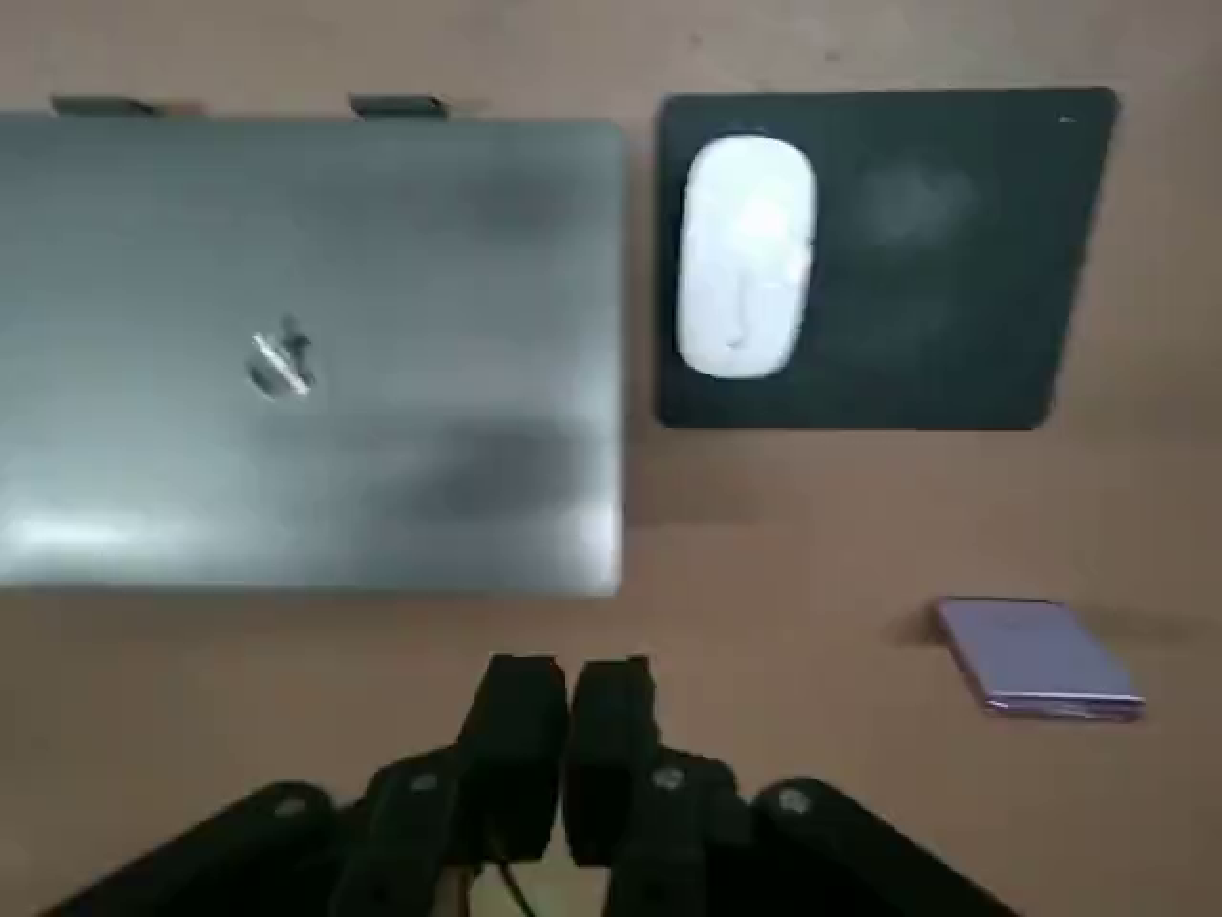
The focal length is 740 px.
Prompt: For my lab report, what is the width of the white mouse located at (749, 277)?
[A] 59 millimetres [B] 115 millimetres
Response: A

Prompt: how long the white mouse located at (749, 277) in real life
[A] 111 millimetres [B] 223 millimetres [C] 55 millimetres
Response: A

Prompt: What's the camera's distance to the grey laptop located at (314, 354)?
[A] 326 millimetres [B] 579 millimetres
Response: A

